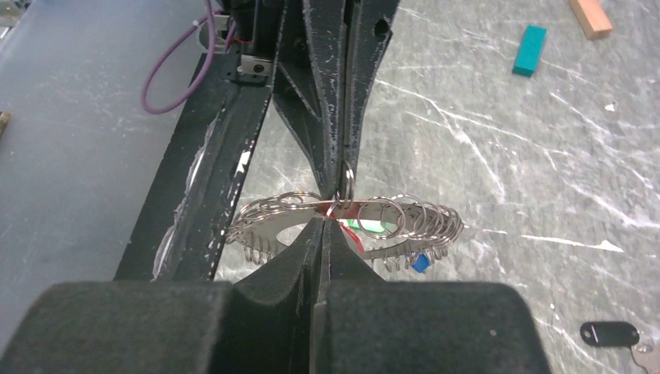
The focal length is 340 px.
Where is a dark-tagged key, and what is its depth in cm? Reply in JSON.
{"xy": [605, 333], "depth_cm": 32.2}
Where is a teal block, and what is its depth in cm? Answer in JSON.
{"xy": [530, 48], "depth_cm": 44.2}
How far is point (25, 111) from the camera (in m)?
0.511
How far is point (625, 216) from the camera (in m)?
0.363
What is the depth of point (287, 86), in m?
0.185
